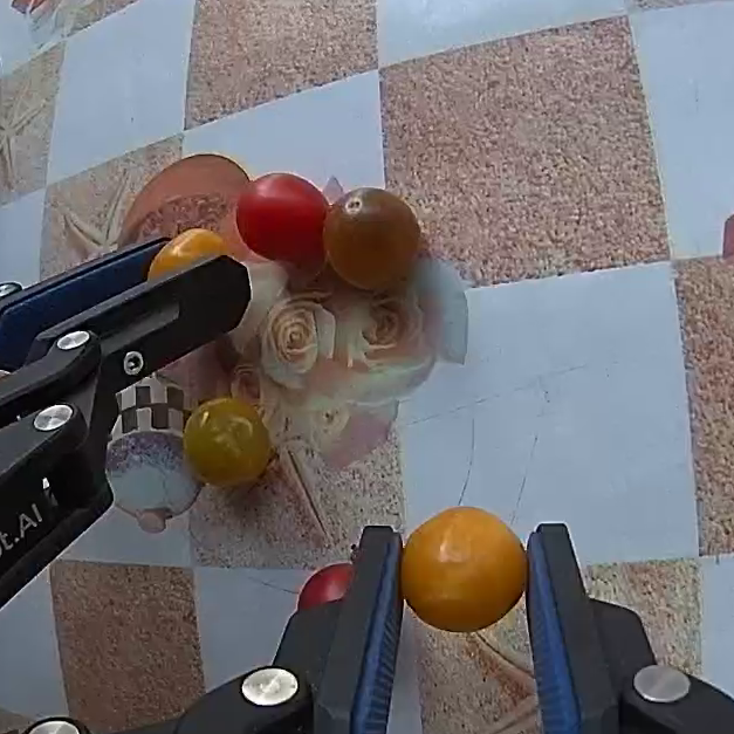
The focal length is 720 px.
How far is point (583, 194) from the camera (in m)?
0.16
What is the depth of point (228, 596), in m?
0.18
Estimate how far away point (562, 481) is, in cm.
15.6
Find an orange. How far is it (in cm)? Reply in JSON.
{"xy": [461, 564], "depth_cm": 10.9}
